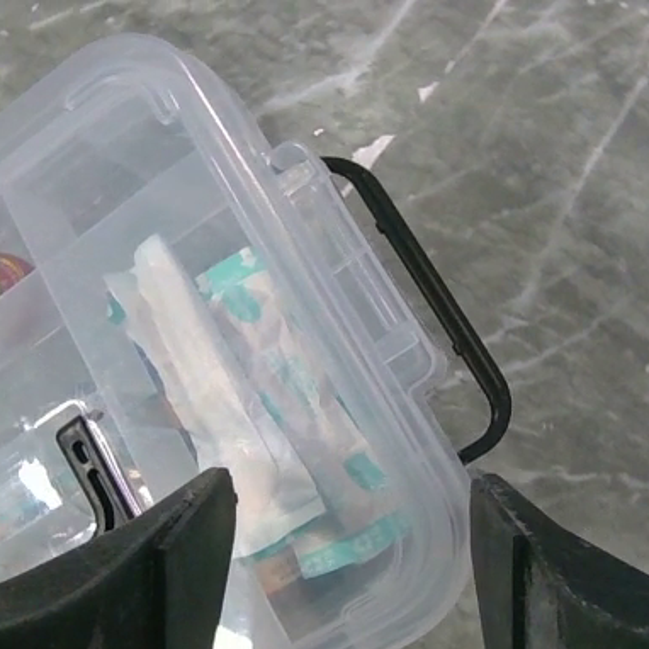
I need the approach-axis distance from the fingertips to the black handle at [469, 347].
Approx. 112 millimeters
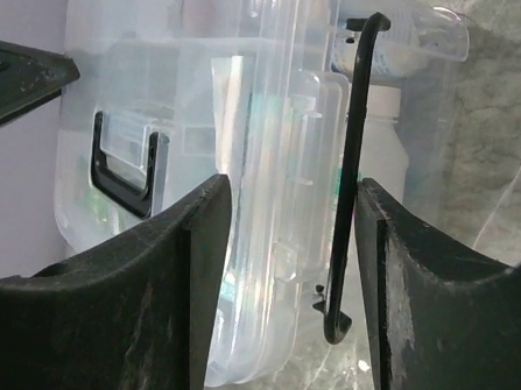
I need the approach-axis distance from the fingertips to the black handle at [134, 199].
Approx. 25 millimeters
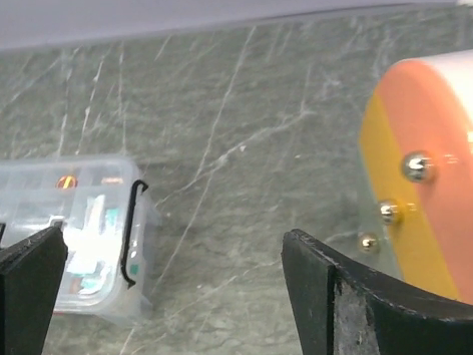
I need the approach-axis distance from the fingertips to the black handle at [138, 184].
Approx. 184 millimeters
